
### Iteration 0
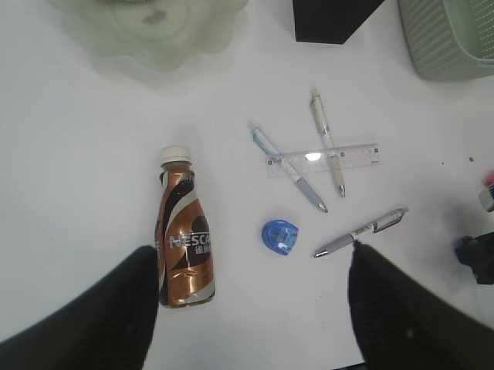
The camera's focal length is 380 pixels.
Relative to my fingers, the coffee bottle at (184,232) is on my left.

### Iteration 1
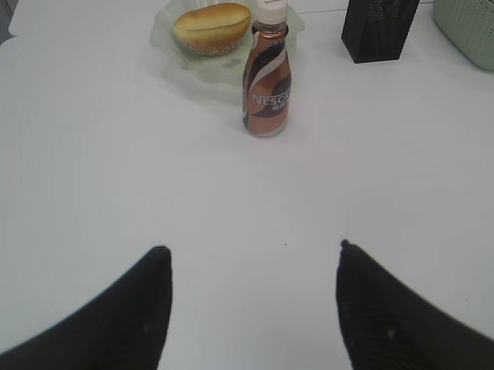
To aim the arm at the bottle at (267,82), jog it 1.7 cm right and 1.5 cm up.
